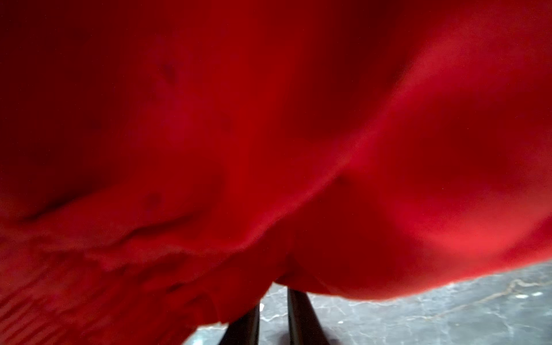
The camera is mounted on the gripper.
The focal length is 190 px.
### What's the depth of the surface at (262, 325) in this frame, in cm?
~12.2 centimetres

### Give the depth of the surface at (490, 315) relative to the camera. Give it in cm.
~11.7 centimetres

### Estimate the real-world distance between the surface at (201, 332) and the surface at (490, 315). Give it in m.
~0.179 metres

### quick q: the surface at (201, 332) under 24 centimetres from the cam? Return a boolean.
True

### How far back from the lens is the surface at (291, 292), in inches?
~3.1 inches

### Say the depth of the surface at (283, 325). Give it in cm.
~12.2 centimetres

